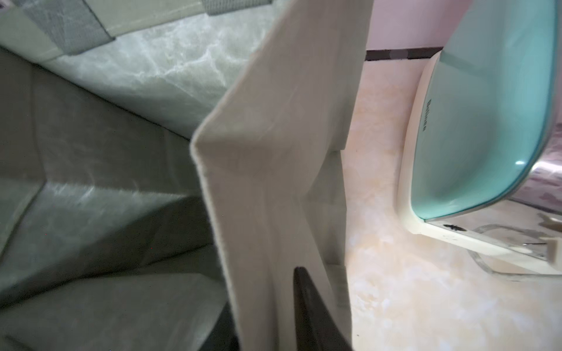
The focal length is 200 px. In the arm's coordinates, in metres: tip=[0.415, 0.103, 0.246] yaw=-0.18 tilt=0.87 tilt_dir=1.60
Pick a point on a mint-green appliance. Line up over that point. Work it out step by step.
Mint-green appliance: at (486, 121)
Spot straight below the gripper: (310, 261)
Gap right in the image ≈ 0.157 m
Gap up in the image ≈ 0.104 m
Image right, in the arm's axes = (cos(yaw), sin(yaw)) = (cos(-0.18), sin(-0.18)) = (0.984, -0.179)
Image up, in the arm's axes = (-sin(yaw), cos(yaw)) = (0.179, 0.984)
Move = gap right × image right + gap up × image up = 0.157 × (0.984, -0.179) + 0.104 × (0.179, 0.984) = (0.173, 0.074) m
New position = tip + move = (0.415, 0.103) + (0.173, 0.074) = (0.588, 0.177) m
Length of the move = √(0.173² + 0.074²) = 0.188 m
Already lined up (within 0.02 m)? 0.188 ≥ 0.02, so no
